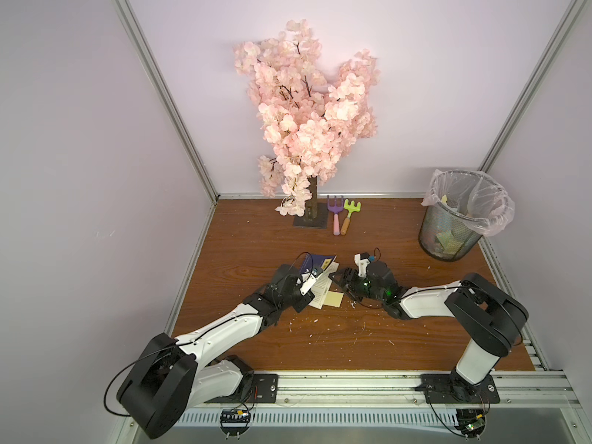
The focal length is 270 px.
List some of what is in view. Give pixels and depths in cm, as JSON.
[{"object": "clear plastic bin liner", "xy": [476, 199], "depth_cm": 94.9}, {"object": "purple toy garden rake", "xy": [335, 209], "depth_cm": 118.5}, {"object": "green toy garden rake", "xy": [350, 208], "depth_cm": 118.7}, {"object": "aluminium mounting rail", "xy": [301, 400], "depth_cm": 74.0}, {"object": "black mesh waste bin", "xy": [444, 234], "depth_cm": 94.1}, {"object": "discarded sticky notes pile", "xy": [451, 245], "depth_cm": 91.7}]
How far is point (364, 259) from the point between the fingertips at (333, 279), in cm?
12.4
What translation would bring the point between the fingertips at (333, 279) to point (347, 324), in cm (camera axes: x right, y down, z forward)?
4.5, 14.2, -2.2
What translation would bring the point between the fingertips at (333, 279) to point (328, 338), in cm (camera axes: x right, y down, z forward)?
-1.8, 17.4, -5.1
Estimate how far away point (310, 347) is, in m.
0.83
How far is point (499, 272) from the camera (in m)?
1.03
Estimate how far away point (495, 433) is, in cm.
68.5
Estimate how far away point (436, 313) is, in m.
0.59
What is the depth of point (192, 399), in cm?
50.0
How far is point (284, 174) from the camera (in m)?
0.74
